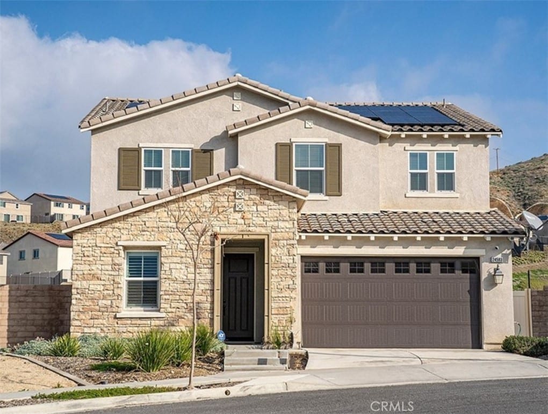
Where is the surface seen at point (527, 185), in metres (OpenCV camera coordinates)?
(23.37, -1.96, 62.16)

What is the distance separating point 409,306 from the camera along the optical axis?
1917 centimetres

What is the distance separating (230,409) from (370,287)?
28.4 feet

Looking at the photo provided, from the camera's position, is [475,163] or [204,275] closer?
[204,275]

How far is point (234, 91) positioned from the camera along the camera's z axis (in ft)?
71.6

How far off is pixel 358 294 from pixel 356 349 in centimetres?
153

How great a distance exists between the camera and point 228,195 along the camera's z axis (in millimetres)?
17922

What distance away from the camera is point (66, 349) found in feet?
53.9

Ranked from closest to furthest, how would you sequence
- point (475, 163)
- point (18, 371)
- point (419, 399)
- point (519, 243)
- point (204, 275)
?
point (419, 399) < point (18, 371) < point (204, 275) < point (475, 163) < point (519, 243)

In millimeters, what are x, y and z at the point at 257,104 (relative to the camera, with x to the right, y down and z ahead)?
(-552, -3337, 21969)

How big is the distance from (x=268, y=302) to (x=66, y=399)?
6.62 metres

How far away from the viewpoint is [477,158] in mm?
21078

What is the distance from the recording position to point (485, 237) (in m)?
19.1

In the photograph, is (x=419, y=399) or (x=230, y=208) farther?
(x=230, y=208)

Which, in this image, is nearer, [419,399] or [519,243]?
[419,399]

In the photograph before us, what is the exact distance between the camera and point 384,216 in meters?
20.3

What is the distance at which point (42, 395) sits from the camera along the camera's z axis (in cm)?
1231

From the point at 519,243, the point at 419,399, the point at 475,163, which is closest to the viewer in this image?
the point at 419,399

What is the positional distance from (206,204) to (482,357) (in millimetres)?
8147

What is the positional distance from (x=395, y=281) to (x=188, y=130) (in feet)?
26.1

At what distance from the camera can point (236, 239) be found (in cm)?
1797

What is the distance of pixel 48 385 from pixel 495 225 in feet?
42.0

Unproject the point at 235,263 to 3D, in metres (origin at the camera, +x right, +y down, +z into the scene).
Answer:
(-1.11, 1.64, 19.53)
